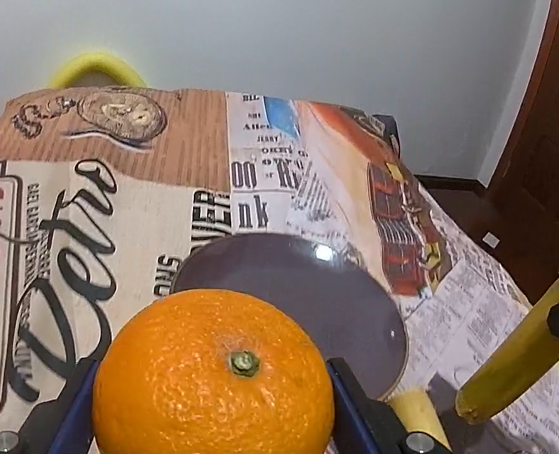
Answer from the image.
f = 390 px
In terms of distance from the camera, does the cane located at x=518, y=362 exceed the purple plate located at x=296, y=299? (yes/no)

no

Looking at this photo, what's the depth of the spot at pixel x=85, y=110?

Close to 46 cm.

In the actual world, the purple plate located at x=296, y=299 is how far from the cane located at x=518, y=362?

Roughly 19 cm in a straight line.

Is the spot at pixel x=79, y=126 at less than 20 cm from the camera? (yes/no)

no

